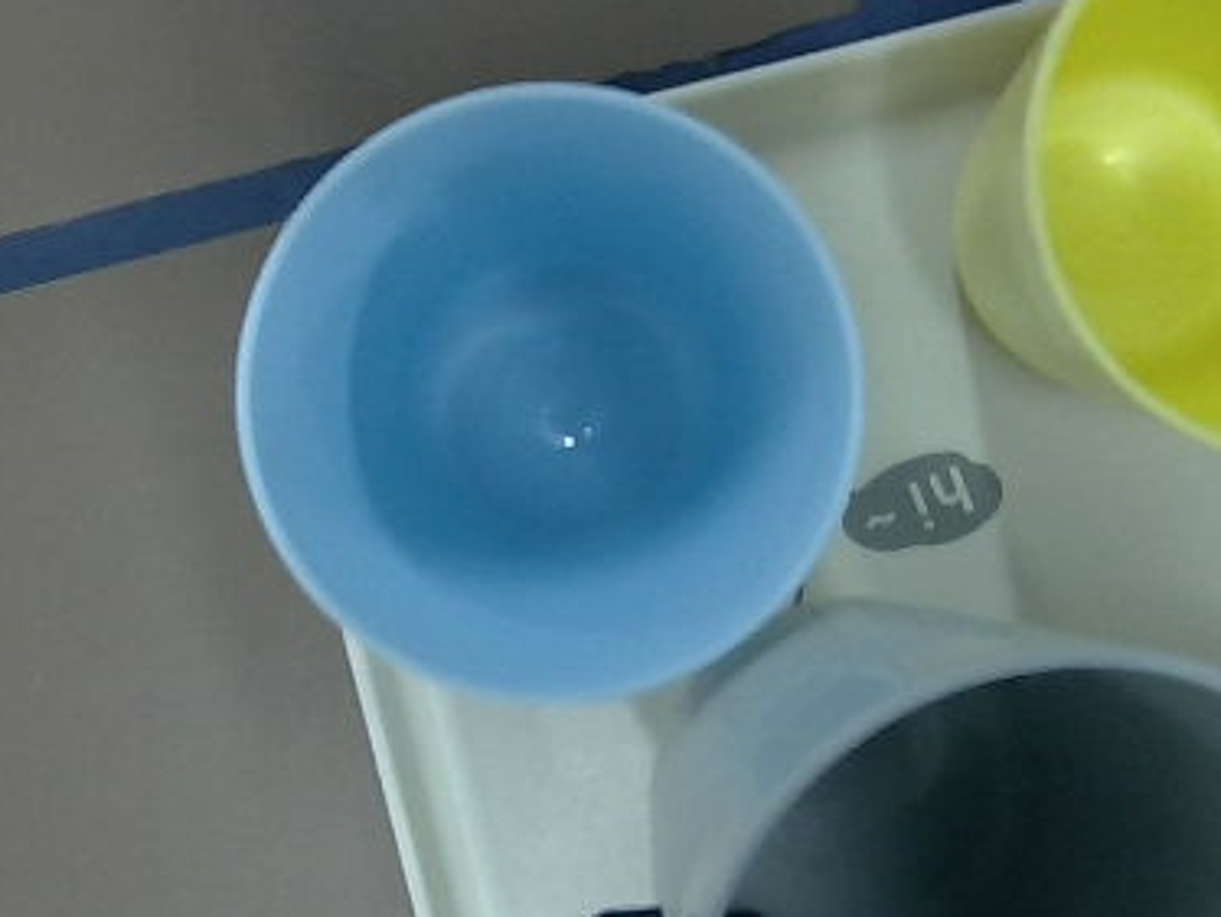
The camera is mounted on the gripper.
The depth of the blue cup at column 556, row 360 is 0.26 metres.
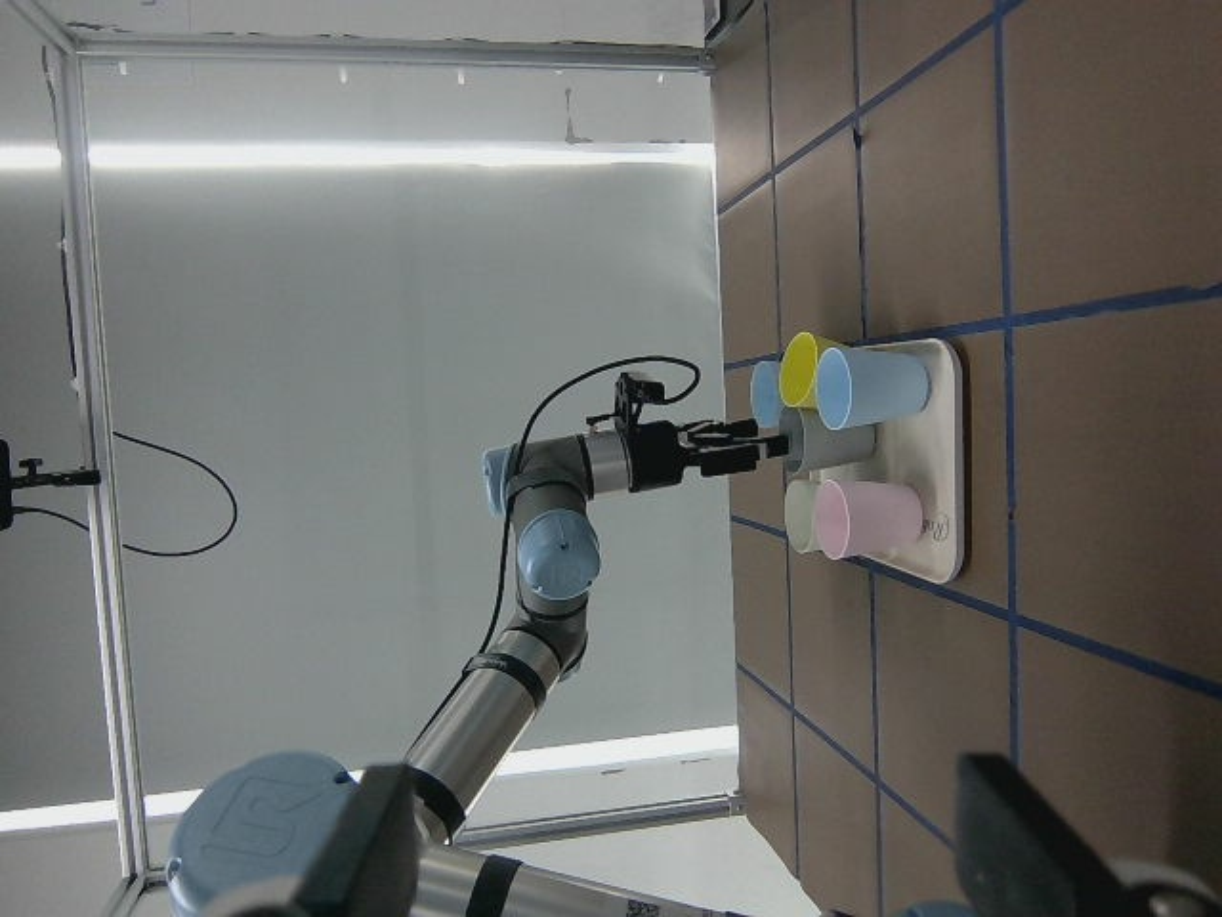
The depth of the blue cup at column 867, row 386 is 0.80 metres.
